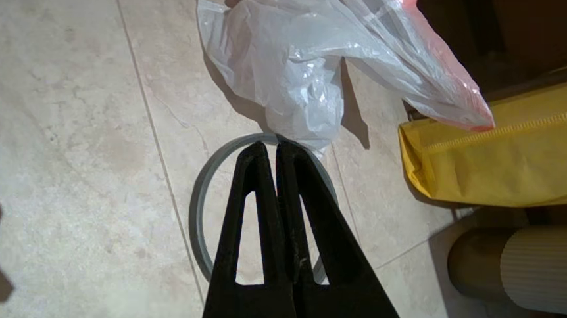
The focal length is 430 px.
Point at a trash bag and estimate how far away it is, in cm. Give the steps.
Pixel: (310, 19)
Opposite edges: (266, 120), (417, 11)
Size in the image = √((417 − 266)² + (120 − 11)²) = 186 px
Actual size ≈ 24.0 cm
Distance = focal length × actual size ÷ size in the image = 430 × 24.0 ÷ 186 = 55.5 cm
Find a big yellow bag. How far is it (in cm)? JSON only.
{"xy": [565, 154], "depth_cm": 60.6}
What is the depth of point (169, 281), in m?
0.536
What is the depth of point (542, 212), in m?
0.918
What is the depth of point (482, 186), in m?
0.708
